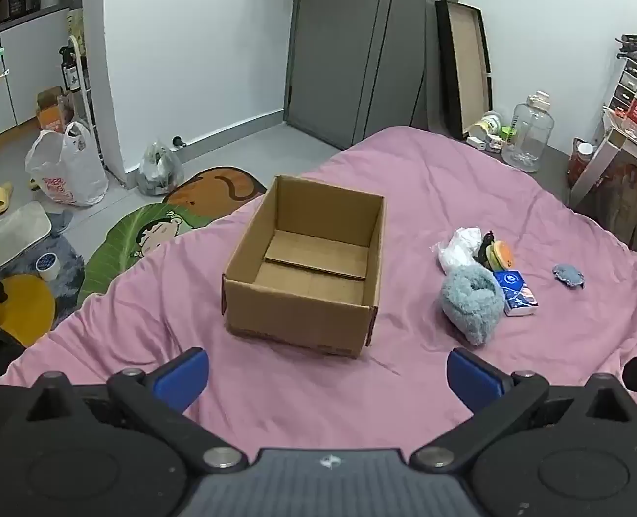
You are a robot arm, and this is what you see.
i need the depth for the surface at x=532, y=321 around 450 mm
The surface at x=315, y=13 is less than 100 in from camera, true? yes
